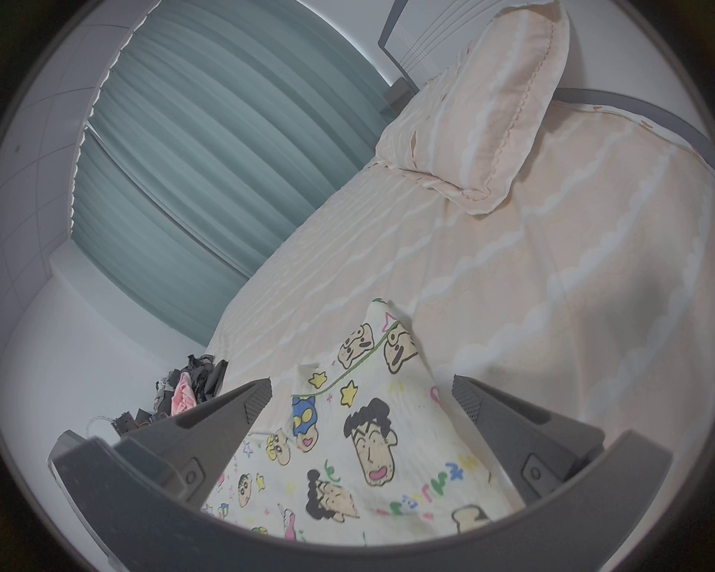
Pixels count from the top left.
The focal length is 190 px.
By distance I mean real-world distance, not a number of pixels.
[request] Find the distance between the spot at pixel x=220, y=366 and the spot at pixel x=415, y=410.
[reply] Estimated: 0.611 m.
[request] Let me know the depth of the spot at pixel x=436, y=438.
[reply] Roughly 0.090 m from the viewpoint.
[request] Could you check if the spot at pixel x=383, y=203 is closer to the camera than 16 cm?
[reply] no
